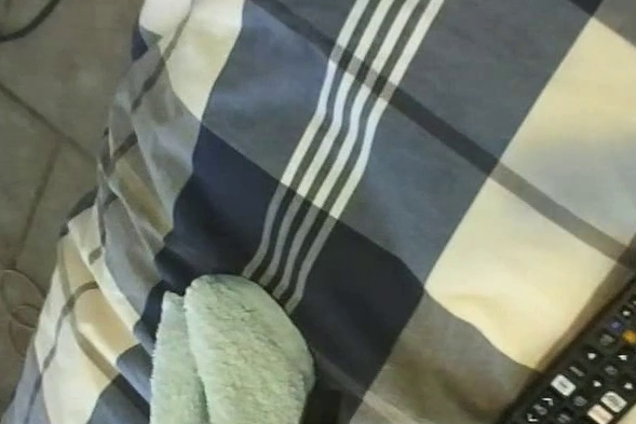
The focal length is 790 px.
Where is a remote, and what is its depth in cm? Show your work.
Position in the image: (601, 384)
Edge pixels: (559, 353), (624, 415)
Apparent size = sqrt((624 - 559)**2 + (415 - 353)**2) = 90 px
True size ~ 4.3 cm
Distance = focal length * true size / apparent size = 790 * 4.3 / 90 = 37.7 cm
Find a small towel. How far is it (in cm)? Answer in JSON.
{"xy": [244, 379], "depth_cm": 43.5}
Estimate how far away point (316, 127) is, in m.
0.401
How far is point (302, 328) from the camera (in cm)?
45.2
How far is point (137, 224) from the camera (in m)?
0.493
